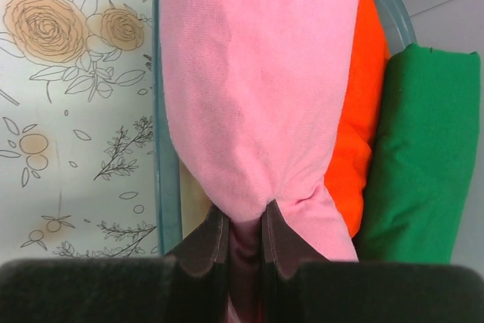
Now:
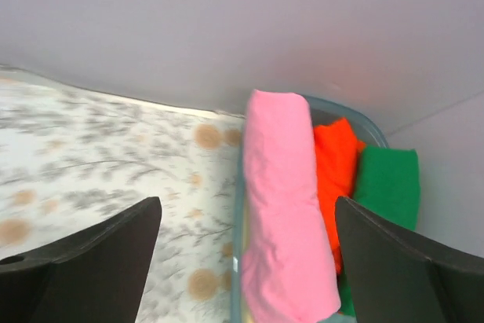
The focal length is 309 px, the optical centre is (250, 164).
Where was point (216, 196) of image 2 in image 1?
[99, 176]
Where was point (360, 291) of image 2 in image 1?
on the gripper
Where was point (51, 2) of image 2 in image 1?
out of view
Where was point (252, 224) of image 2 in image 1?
hidden
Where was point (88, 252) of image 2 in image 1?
on the gripper
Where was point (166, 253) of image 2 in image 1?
out of view
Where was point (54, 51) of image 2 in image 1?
out of view
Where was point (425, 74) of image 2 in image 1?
out of view
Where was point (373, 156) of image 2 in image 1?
[418, 67]
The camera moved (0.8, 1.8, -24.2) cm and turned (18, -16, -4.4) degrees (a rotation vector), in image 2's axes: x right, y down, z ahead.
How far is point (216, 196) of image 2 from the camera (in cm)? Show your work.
In image 1: (99, 176)
Lens distortion: small
With the camera's turn undone = (99, 176) rotated by (-18, 16, 4.4) degrees = (186, 264)
Parallax in y = 264 - 196 = 68 px
Pixels from centre = 264 - 164 = 100 px
Depth = (focal length · move down - pixels from centre · move ahead) / parallax = (309 · 1.8 - 100 · (-24.2)) / 68 = (556.2 - (-2420)) / 68 = 2976.2 / 68 = 43.8 cm
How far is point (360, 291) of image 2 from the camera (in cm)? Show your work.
In image 1: it moves with the camera, so can't triangulate
Depth by eye ≈ 11.6 cm
